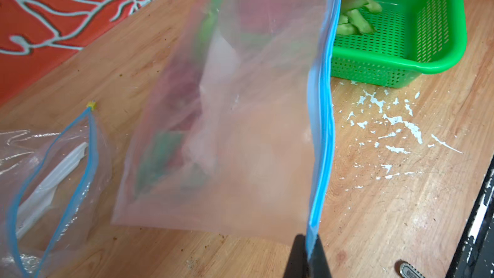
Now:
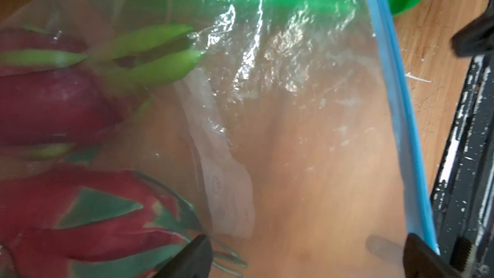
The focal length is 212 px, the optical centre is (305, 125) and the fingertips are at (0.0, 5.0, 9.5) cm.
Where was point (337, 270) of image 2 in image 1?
out of view
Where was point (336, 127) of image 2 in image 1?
[383, 164]
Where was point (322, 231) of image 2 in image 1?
[360, 239]
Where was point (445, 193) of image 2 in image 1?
[474, 249]
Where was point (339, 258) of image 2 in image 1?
[370, 268]
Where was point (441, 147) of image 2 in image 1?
[470, 206]
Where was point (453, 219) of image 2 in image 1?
[481, 277]
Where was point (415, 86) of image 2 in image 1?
[448, 152]
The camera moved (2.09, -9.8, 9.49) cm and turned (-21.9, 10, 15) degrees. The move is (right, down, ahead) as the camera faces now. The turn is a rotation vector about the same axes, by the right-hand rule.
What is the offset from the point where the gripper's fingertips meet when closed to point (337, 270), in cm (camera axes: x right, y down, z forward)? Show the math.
In image 1: out of view, so can't triangulate
Depth ≈ 23.0 cm
Right of the camera ≈ 3.5 cm
Down from the camera ≈ 14.8 cm
Offset = (right, down, depth) − fingertips = (3.5, 14.8, 23.0) − (0.0, 5.0, 9.5) = (3.5, 9.8, 13.5) cm
Is that point where the fingertips would close? no
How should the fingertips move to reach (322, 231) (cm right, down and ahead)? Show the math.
In image 1: (360, 239)
Lens distortion: small
Without the rotation = (360, 239) rotated by (21.9, -10, -15) degrees = (332, 137)
Disparity in y = 137 − 231 = -94 px
Pixels from centre = 137 − 125 = 12 px
Depth = (focal length × move down − pixels from centre × move ahead) / disparity = (212 × (-9.8) − 12 × 9.49) / (-94) = (-2077.6 − 113.88) / (-94) = -2191.48 / (-94) = 23.3 cm
Right of the camera ≈ 1.9 cm
Down from the camera ≈ 11.0 cm
Offset = (right, down, depth) − fingertips = (1.9, 11.0, 23.3) − (0.0, 5.0, 9.5) = (1.9, 6.0, 13.8) cm
Is that point where the fingertips would close? no
